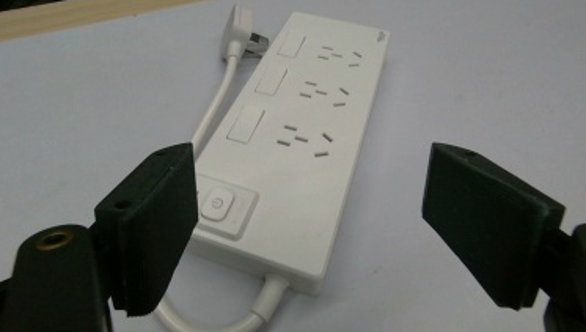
[request] Find the depth of point 366,32.
A) 570 mm B) 132 mm C) 274 mm
[reply] C
[request] I want to know how far point 564,186 is from the camera.
A) 367 mm B) 221 mm C) 1012 mm D) 609 mm
[reply] B
[request] I need to know: is point 181,153 nearer the camera than point 62,246 is?
A) Yes B) No
[reply] B
[request] How far into the scene is point 187,88, counting from the camera?
A) 392 mm B) 263 mm C) 583 mm D) 867 mm
[reply] B
